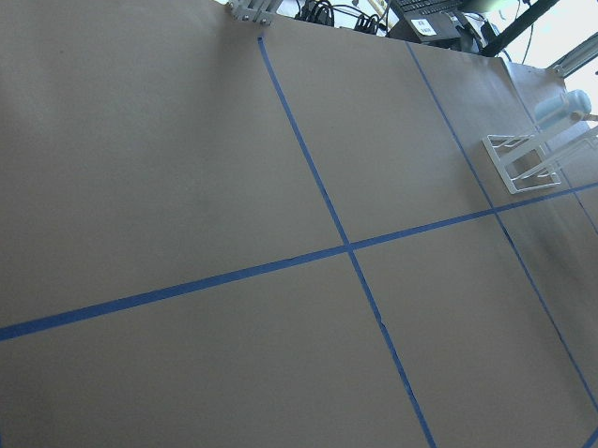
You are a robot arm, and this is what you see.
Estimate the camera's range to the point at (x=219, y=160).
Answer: About 0.52 meters
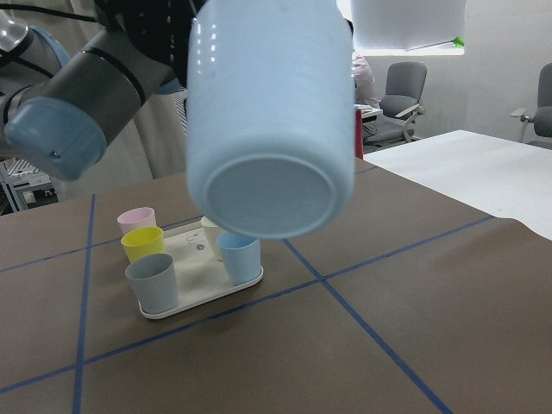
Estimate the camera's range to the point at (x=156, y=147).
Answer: About 1.84 meters
